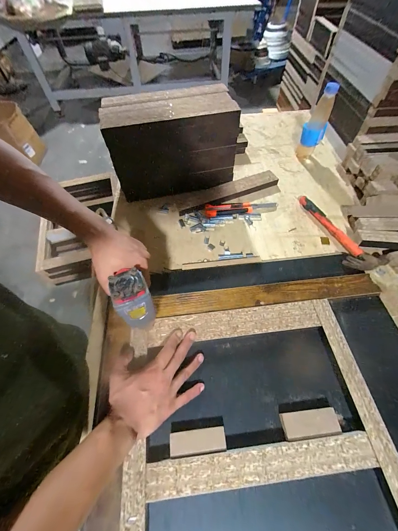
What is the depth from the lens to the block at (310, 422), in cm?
33.9
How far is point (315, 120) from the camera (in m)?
0.642
